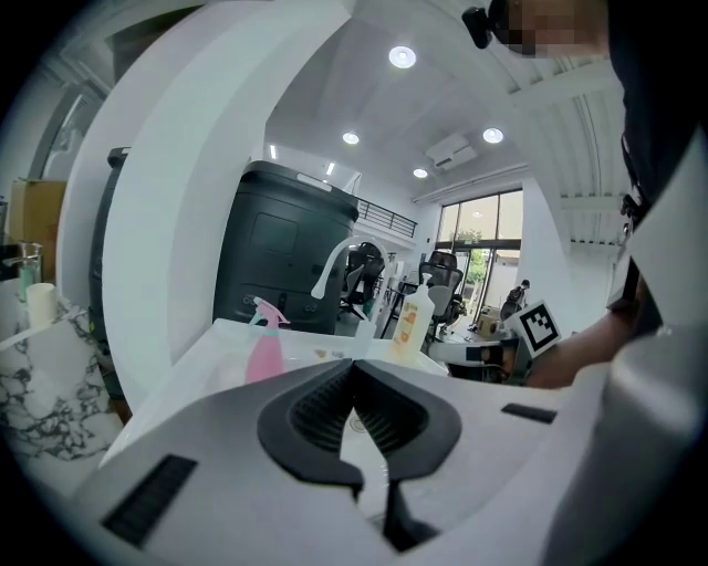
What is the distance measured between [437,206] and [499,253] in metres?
3.136

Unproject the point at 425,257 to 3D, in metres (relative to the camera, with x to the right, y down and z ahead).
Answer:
(2.858, -1.018, 6.432)

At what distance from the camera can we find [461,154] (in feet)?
12.669

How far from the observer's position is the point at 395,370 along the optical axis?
0.285 ft

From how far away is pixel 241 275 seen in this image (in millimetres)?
518

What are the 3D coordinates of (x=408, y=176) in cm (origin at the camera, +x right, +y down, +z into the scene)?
(212.3, -417.7, 577.1)

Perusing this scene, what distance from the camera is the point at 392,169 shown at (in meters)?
5.565

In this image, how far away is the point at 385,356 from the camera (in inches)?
21.14

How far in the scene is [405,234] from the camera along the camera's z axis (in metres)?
6.613

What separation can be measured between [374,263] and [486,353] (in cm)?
208.7

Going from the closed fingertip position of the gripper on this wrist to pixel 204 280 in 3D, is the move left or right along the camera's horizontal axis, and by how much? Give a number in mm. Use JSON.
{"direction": "left", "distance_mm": 405}

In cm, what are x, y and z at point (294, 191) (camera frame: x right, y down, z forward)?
(-21.5, -32.5, 53.8)

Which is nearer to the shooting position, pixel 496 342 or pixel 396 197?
pixel 496 342

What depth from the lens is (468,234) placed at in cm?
524.2

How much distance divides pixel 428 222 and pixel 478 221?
1960mm

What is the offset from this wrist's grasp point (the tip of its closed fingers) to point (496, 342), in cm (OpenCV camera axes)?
(18.6, 2.9, 7.2)

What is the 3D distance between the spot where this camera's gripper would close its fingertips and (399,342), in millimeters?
490

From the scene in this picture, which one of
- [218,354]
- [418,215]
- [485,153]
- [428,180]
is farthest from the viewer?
[418,215]

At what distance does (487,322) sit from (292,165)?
24.091 ft

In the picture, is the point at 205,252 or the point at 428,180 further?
the point at 428,180

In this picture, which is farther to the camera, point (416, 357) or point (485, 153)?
point (485, 153)

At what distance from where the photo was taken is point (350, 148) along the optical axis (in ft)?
15.826

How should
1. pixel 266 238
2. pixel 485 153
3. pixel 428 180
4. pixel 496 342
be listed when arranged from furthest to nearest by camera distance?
pixel 428 180 > pixel 485 153 > pixel 266 238 > pixel 496 342

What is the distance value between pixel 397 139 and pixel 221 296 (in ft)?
20.249

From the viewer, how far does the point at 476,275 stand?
15.950 ft

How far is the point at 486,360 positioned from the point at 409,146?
639.0 cm

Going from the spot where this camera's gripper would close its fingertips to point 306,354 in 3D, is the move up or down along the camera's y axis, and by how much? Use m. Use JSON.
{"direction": "down", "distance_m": 0.152}
